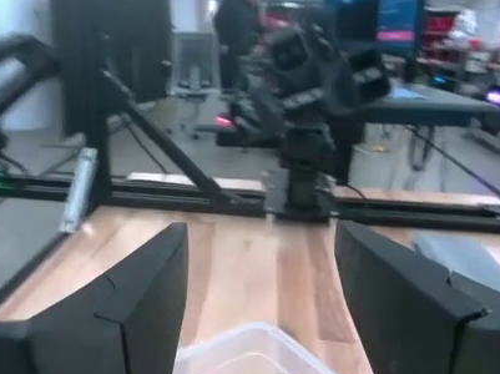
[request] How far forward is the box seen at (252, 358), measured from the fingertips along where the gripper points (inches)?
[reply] 6.2
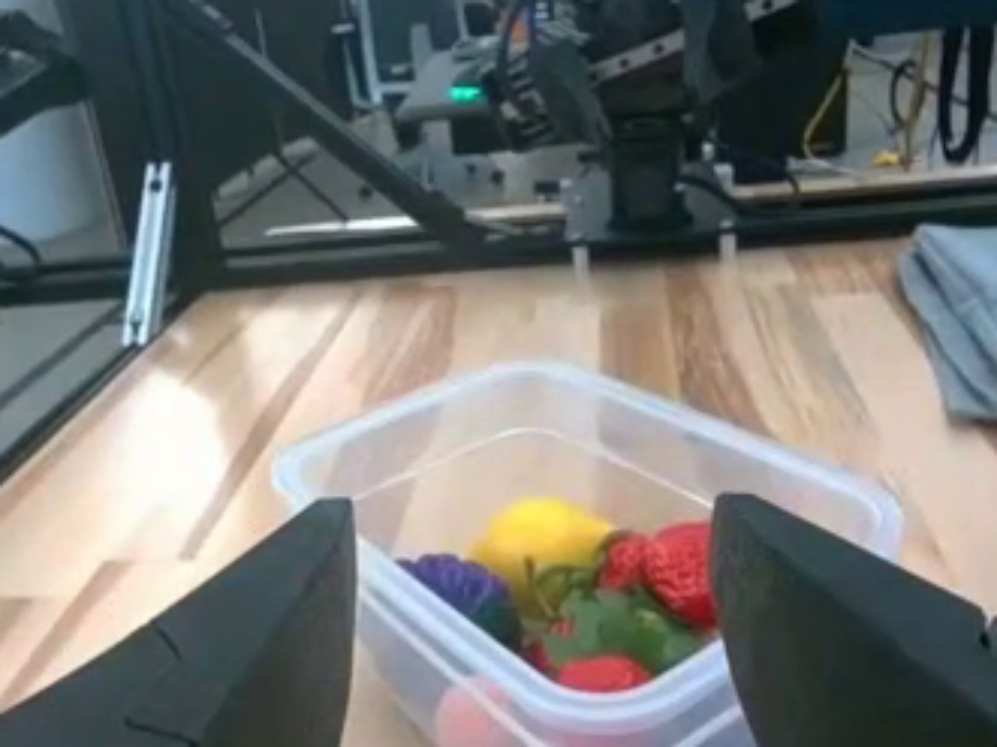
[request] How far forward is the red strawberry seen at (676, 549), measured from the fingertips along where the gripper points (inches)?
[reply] 6.7
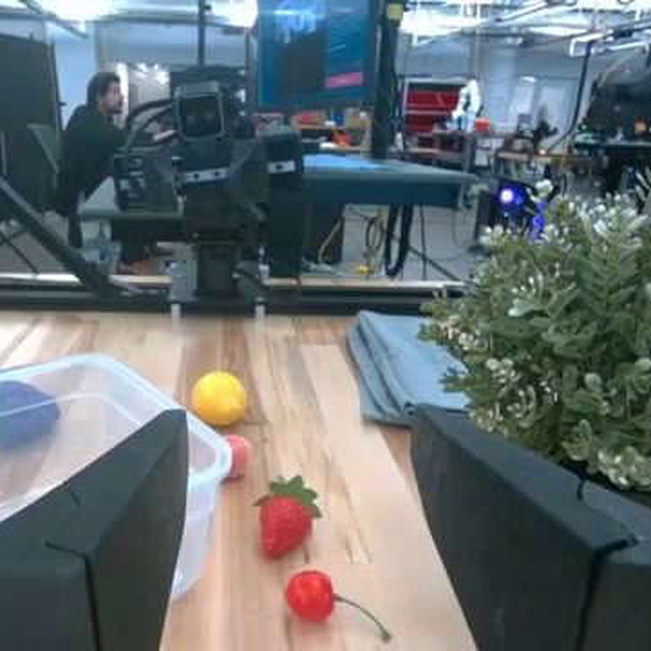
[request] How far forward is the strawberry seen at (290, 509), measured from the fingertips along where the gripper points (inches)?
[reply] 7.4
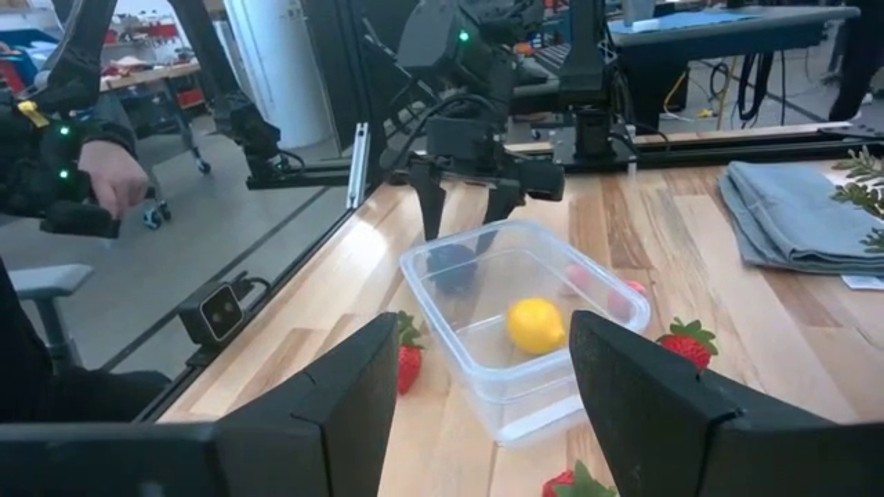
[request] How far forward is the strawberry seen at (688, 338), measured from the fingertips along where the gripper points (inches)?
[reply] 7.0
